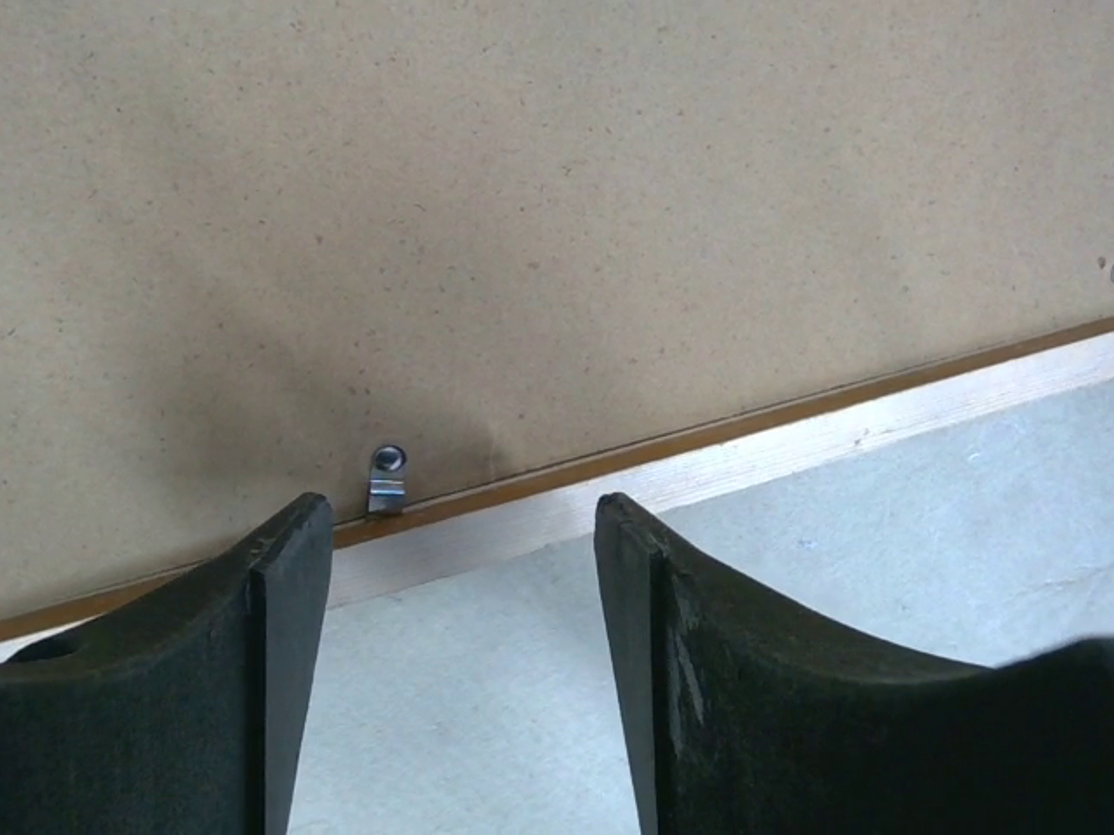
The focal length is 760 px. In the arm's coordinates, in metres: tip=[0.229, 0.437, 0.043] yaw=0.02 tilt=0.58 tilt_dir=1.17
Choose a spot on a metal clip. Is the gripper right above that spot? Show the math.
Metal clip: pixel (389, 461)
Going straight down, the gripper lands at: (432, 451)
Offset right in the image ≈ -0.011 m
Offset up in the image ≈ 0.000 m
Image right, in the arm's axes = (cos(yaw), sin(yaw)) = (cos(0.02), sin(0.02)) = (1.000, 0.020)
Image up, in the arm's axes = (-sin(yaw), cos(yaw)) = (-0.020, 1.000)
Move = offset right · image right + offset up · image up = -0.011 · (1.000, 0.020) + 0.000 · (-0.020, 1.000) = (-0.011, 0.000) m
Goal = tip + move = (0.229, 0.437) + (-0.011, 0.000) = (0.218, 0.437) m
Distance to move = √((-0.011)² + 0.000²) = 0.011 m
Lined up (within 0.02 m)? 0.011 < 0.02, so yes
